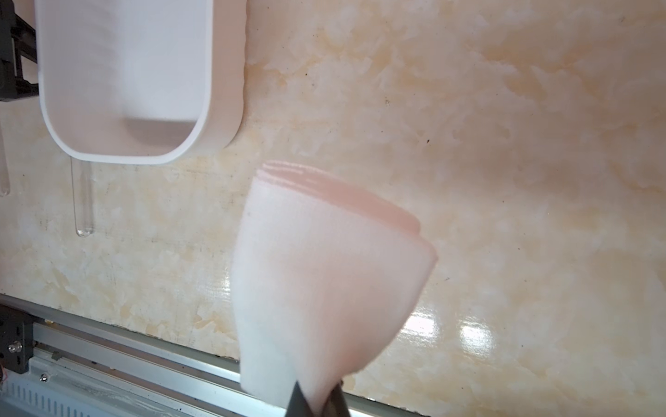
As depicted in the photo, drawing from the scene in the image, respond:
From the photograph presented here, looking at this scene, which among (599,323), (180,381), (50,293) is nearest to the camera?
(599,323)

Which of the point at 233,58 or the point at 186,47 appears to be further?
the point at 186,47

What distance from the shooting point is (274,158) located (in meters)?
0.263

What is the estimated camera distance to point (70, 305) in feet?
1.092

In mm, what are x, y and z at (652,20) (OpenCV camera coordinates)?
(188, -103, 201)

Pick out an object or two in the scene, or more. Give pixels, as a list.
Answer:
- folded white cloth (319, 279)

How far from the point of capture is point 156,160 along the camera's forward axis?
21.5 cm

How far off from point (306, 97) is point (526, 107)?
0.155 metres

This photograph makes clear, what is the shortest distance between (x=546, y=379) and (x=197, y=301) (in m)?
0.290

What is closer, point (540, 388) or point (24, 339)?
point (540, 388)

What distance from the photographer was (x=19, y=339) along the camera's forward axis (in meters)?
0.346

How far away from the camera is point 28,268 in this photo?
0.347 meters

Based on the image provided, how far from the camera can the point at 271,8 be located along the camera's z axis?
255 mm

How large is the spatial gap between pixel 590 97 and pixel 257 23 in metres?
0.243

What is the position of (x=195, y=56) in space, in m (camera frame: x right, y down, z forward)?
(-0.124, -0.126, 0.273)

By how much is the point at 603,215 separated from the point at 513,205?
2.00 inches

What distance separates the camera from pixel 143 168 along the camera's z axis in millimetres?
297

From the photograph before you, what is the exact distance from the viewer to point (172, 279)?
29.6cm
